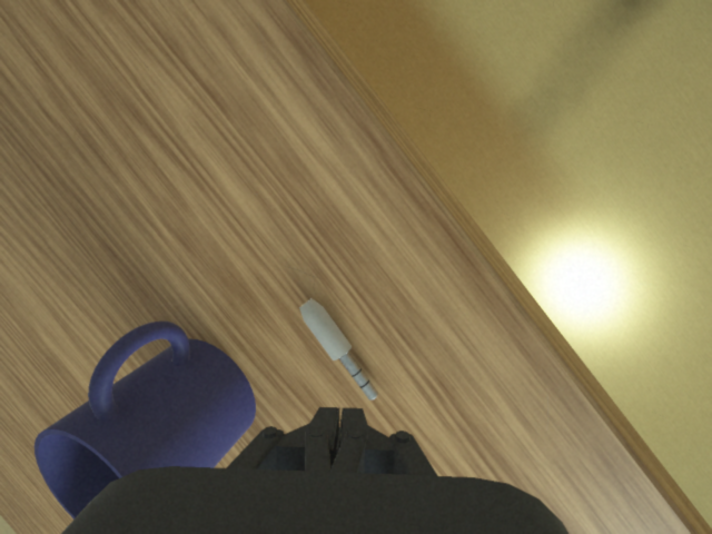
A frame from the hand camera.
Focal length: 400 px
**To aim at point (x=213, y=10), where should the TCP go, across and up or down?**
left by 2.4 inches, then up by 6.7 inches

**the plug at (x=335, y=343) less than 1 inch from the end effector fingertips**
no

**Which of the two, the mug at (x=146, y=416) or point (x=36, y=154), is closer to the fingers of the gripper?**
the mug at (x=146, y=416)

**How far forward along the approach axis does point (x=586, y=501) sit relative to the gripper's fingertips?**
1.6 inches

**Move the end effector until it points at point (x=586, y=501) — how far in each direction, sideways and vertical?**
right by 4.6 inches, then down by 2.4 inches

